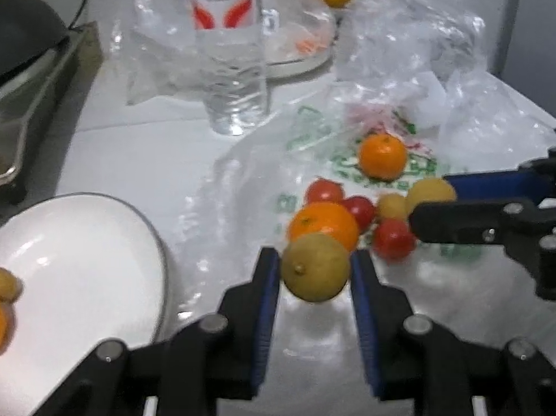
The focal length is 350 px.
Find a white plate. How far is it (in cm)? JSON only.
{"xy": [89, 263], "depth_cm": 20.2}
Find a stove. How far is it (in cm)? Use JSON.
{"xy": [20, 118], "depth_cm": 22.4}
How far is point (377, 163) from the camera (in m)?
0.277
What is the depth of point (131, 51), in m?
0.353
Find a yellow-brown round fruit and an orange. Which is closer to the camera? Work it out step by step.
Yellow-brown round fruit: pixel (315, 261), depth ≈ 11.1 cm
Orange: pixel (325, 217), depth ≈ 20.3 cm
Comparison: 11.1 < 20.3
Closer to the camera: yellow-brown round fruit
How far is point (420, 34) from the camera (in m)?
0.299
